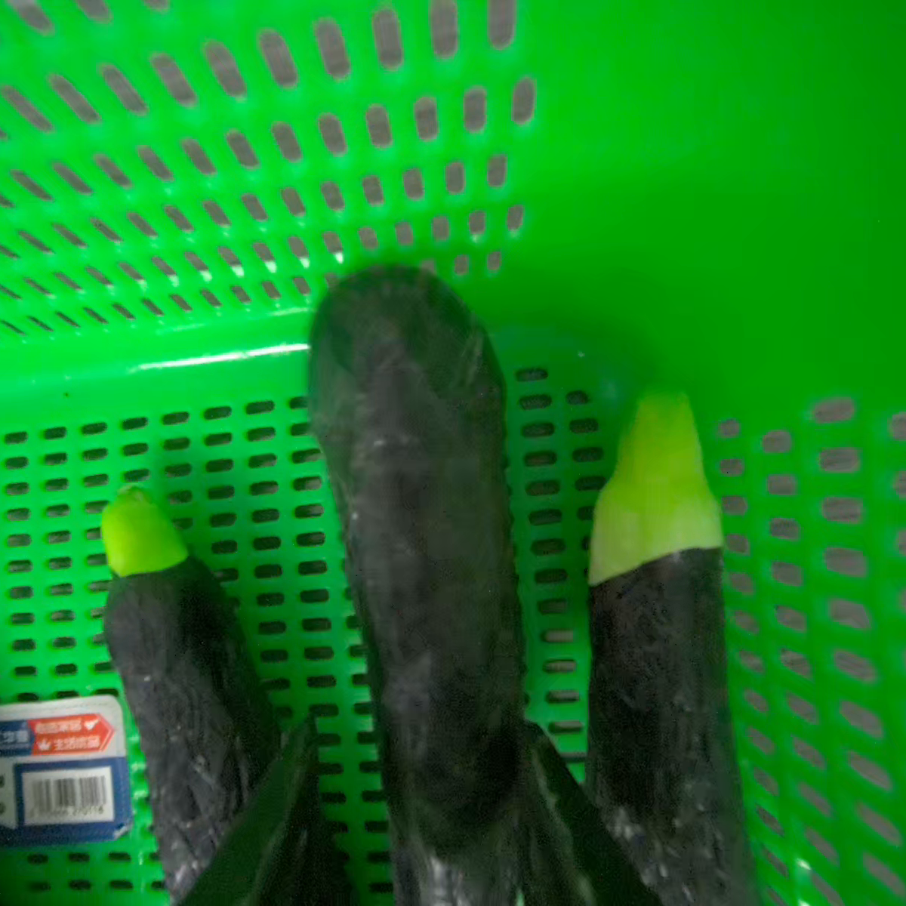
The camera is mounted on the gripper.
Input: left/right distance from the fingertips to the eggplant seen at (x=411, y=486)
[centimeters] Format: JSON Use signs: + is right.
Output: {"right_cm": -0.3}
Input: Give me the range from the camera to the eggplant seen at (x=411, y=486). [centimeters] Format: JSON
Output: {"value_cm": 8.3}
Input: To center the gripper's aim on the eggplant seen at (x=411, y=486), which vertical direction in the camera picture? Format: JSON
Output: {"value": "up"}
